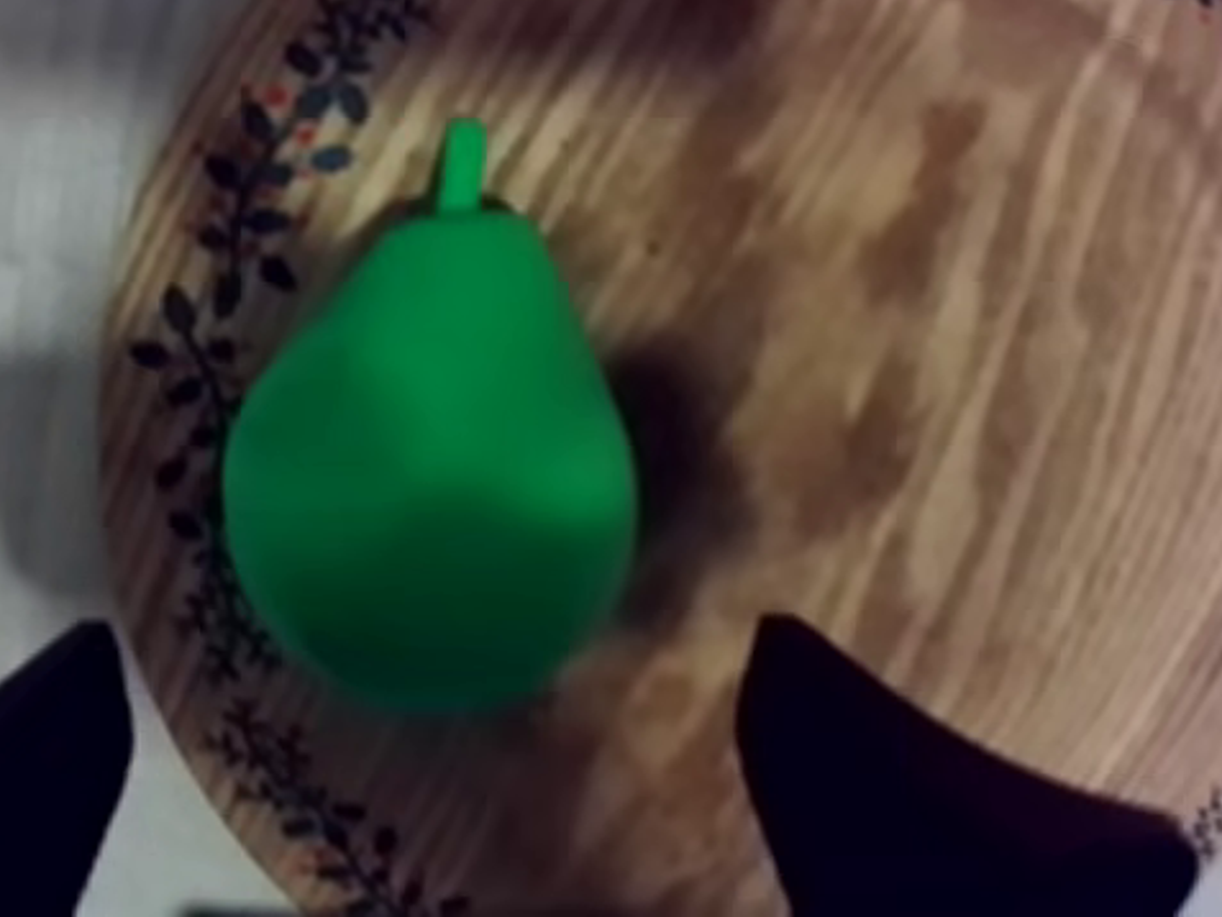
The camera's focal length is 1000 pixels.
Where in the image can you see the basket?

I'd need a view that shows the basket, and this one doesn't.

What's the actual width across the pear seen at (431, 480)? I need it in m.

Just about 0.06 m.

